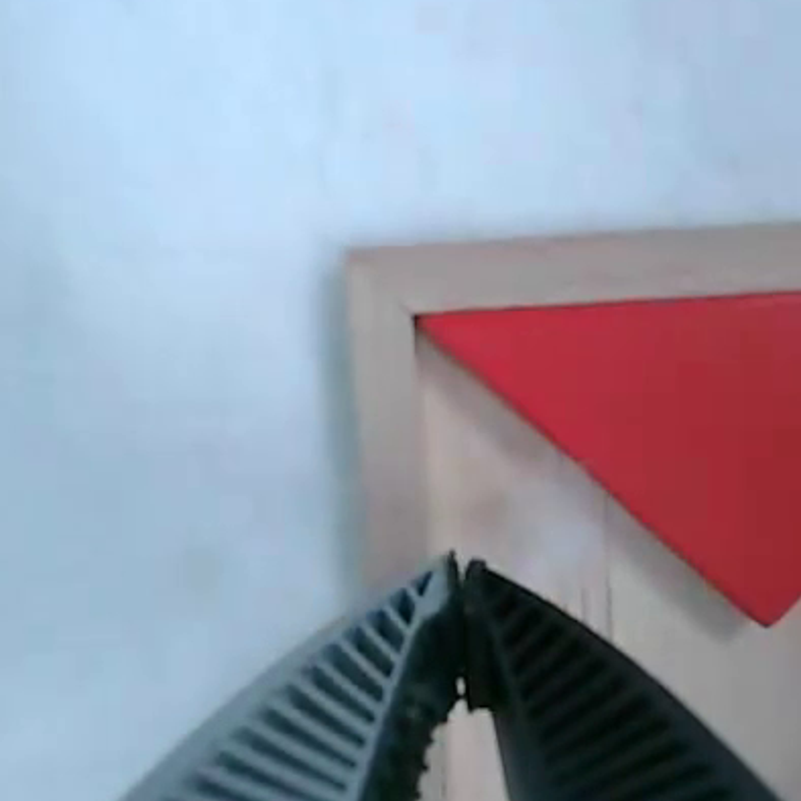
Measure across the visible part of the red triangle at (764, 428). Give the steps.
True size ≈ 4.8 cm
Edges: (757, 295), (775, 620)
Size in pixels = sqrt((775 - 757)^2 + (620 - 295)^2) = 325 px
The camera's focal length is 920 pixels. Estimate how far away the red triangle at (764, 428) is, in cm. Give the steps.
Depth = focal length * true size / size in pixels = 920 * 4.8 / 325 = 13.6 cm
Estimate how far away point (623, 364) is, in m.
0.134
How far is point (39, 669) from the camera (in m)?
0.143
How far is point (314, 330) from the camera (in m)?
0.136
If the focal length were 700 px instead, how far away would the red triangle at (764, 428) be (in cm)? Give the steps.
Depth = focal length * true size / size in pixels = 700 * 4.8 / 325 = 10.3 cm
